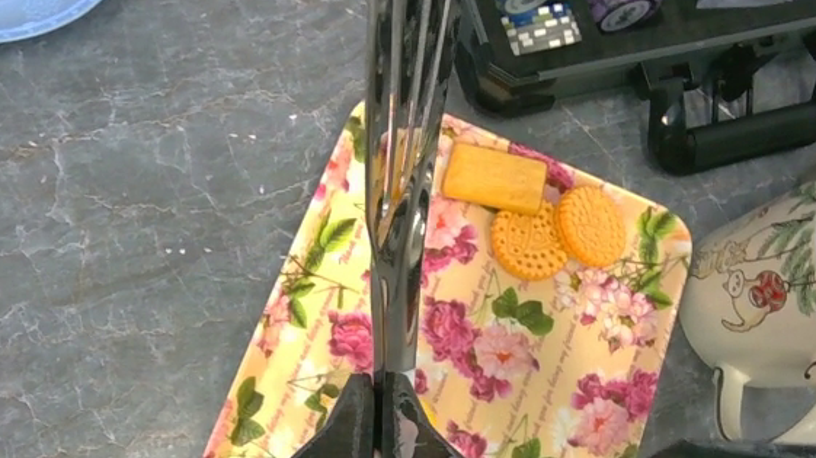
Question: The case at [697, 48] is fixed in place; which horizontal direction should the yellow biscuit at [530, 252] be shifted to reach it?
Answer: right

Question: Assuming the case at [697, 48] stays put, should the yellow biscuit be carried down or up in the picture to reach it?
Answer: up

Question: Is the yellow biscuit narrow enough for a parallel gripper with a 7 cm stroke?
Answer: yep

